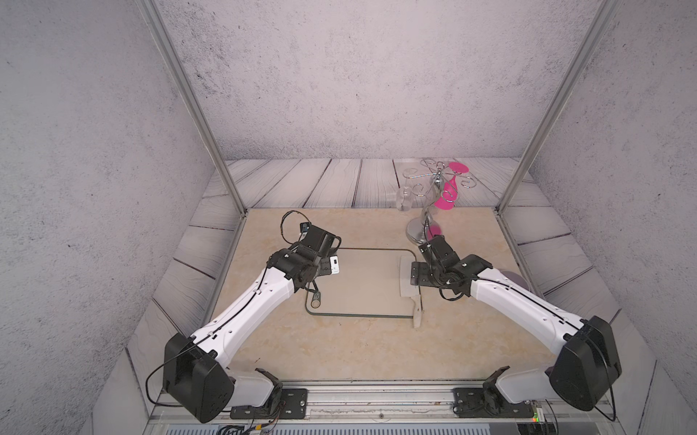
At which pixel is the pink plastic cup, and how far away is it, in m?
(450, 191), 1.026 m
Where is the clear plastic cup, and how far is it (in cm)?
(403, 198), 108.7 cm
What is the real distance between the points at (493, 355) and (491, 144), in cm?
73.9
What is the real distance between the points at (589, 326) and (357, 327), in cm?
61.1
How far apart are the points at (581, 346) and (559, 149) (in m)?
0.757
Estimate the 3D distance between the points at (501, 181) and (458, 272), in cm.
77.3
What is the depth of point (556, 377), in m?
0.449
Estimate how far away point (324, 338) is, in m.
0.868
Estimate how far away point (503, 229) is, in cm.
118.8
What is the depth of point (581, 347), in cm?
41.3
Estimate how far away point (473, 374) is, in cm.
79.8
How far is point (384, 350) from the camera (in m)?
0.845
